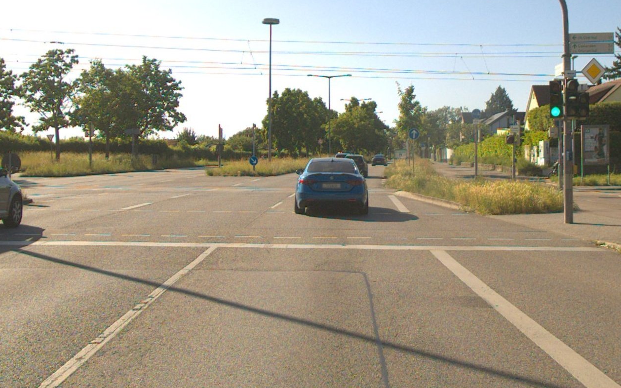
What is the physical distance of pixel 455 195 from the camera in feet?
79.5

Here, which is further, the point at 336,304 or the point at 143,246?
the point at 143,246

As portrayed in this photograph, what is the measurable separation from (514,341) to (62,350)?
355 cm

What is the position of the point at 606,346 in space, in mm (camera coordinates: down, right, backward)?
(1168, 2374, -6382)

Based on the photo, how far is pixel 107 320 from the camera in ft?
23.8

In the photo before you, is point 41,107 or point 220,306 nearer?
point 220,306

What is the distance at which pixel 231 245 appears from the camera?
517 inches

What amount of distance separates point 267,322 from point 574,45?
42.7 ft

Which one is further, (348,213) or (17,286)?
(348,213)

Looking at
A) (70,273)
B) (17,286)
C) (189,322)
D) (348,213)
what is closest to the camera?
(189,322)

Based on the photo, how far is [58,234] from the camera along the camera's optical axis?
14534 mm

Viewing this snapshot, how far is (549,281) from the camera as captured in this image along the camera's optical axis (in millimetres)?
9736

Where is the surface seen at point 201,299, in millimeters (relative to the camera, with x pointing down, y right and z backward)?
(1013, -1101, -8163)

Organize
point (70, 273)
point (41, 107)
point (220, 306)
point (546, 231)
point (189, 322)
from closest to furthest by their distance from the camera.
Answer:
1. point (189, 322)
2. point (220, 306)
3. point (70, 273)
4. point (546, 231)
5. point (41, 107)

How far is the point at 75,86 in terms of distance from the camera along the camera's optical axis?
3160 inches

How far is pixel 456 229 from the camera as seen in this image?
1619 centimetres

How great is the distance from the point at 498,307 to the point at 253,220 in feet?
33.9

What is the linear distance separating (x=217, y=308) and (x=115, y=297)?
4.39ft

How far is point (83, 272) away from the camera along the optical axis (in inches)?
395

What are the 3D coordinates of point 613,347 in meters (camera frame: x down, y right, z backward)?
(1.16, 2.41, -6.34)

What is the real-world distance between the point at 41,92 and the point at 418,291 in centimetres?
7600

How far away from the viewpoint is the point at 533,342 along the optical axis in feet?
21.3

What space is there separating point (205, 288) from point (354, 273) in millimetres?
2117
